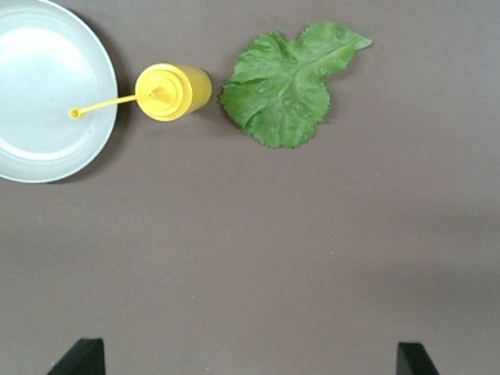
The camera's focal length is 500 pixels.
(1) For a two-finger grasp, how wide is the lettuce leaf @ 277,98? Roughly is fine.
Solution: ~0.10 m
